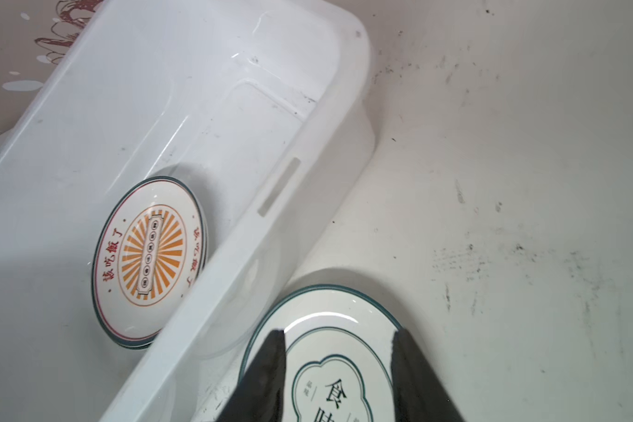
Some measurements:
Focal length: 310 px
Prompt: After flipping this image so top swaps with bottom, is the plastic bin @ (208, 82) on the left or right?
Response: Left.

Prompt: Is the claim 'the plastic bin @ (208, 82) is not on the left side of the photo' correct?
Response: No.

